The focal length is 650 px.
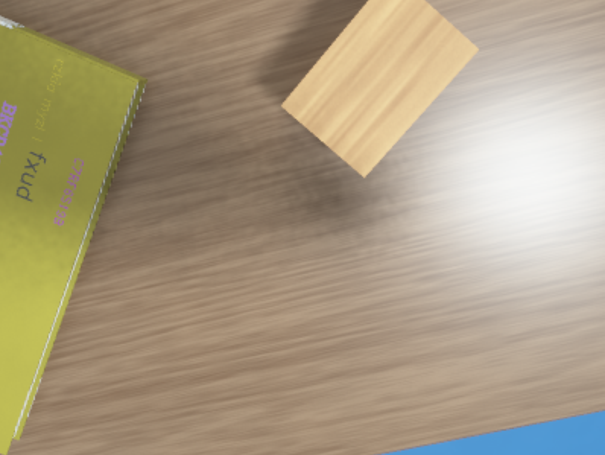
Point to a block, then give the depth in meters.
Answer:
(379, 75), 0.185 meters

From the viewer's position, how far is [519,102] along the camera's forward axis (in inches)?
8.71

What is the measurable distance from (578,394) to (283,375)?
110 mm

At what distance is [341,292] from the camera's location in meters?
0.242

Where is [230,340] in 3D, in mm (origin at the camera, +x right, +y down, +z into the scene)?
(-27, 43, 249)

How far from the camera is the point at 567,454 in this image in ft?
3.729

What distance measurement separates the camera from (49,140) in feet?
0.728

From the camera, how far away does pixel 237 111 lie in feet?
0.746

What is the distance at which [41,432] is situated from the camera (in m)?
0.264

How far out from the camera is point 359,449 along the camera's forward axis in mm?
257

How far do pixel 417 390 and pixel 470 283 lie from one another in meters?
0.046

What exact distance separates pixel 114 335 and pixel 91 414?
0.036 m

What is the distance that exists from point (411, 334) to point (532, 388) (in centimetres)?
5.0

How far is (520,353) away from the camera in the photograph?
243mm

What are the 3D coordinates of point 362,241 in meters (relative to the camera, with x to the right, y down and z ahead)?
(0.022, 0.005, 0.236)
